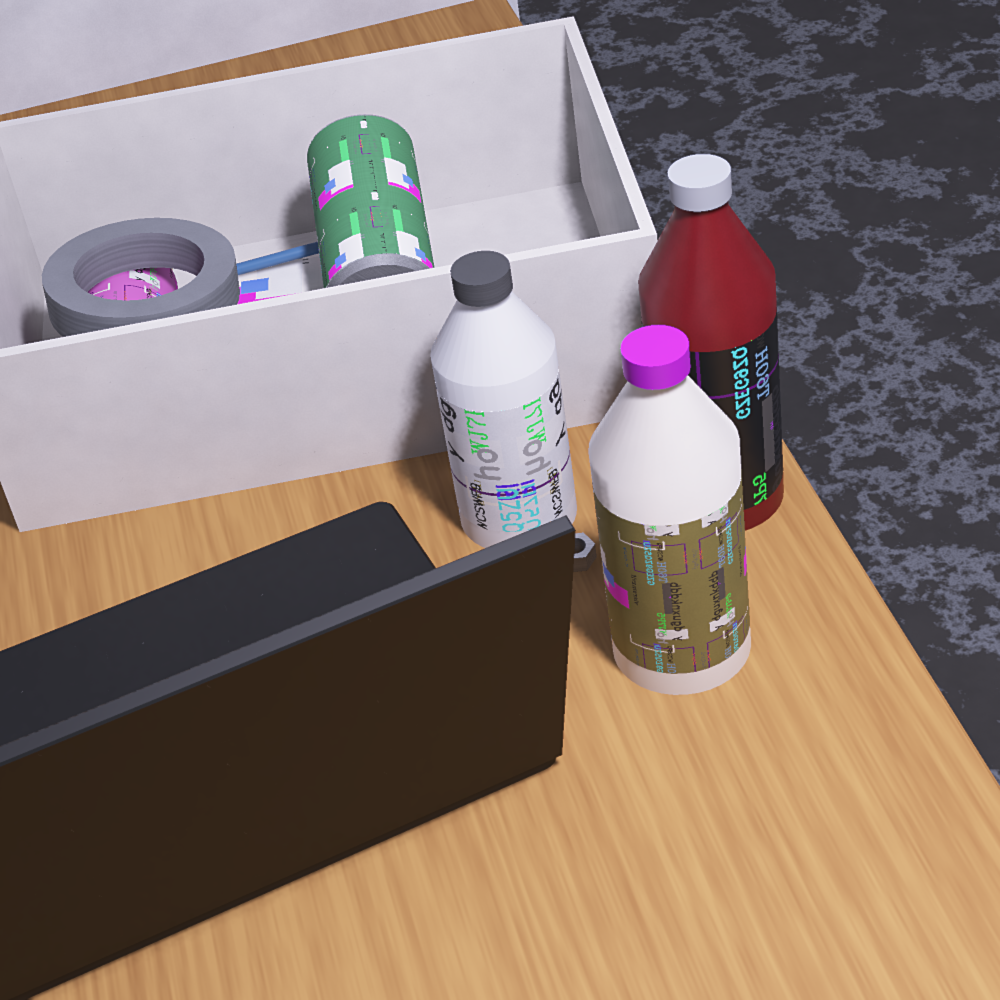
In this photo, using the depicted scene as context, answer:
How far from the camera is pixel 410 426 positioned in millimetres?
1115

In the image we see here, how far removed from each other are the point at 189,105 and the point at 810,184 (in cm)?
140.8

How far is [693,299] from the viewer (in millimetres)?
955

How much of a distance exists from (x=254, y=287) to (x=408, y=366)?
0.178 metres

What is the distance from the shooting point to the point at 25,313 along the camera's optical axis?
1.223m

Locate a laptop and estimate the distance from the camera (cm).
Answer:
(265, 729), 78.4 cm

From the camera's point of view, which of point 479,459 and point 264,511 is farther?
point 264,511

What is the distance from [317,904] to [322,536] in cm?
23.9

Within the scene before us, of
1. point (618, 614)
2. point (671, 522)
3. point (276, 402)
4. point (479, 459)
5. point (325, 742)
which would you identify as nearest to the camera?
point (325, 742)

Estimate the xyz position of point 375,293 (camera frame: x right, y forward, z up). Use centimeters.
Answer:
(-6.7, 105.5, 11.1)

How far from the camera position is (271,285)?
48.10 inches

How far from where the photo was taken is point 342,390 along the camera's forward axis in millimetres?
1092

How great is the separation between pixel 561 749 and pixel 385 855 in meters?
0.096

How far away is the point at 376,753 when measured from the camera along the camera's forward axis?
2.773 ft

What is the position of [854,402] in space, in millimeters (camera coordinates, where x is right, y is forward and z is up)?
(392, 2176, 108)

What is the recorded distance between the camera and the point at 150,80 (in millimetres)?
1515

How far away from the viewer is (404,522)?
1.072 m

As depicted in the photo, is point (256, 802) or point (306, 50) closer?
point (256, 802)
